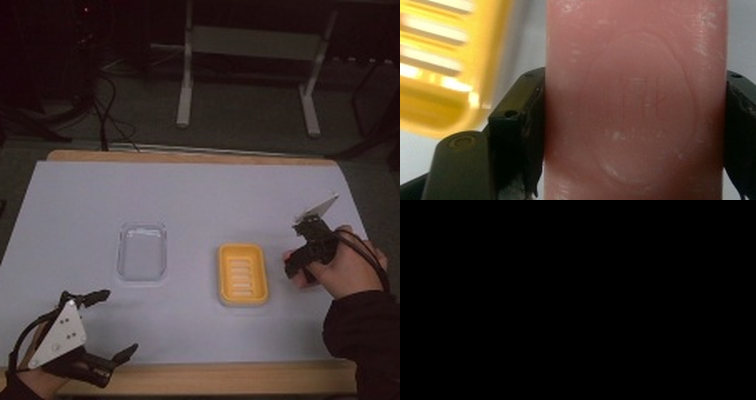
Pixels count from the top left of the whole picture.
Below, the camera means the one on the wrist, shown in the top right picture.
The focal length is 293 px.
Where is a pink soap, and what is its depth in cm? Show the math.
Pixel: (635, 98)
Opposite edges: (546, 103), (725, 106)
Size in the image = sqrt((725 - 546)^2 + (106 - 103)^2) = 179 px
Real size: about 4.7 cm
Depth = focal length * real size / size in the image = 293 * 4.7 / 179 = 7.7 cm
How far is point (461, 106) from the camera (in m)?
0.154
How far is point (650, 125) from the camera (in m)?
0.072
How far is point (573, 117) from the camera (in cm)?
7.4
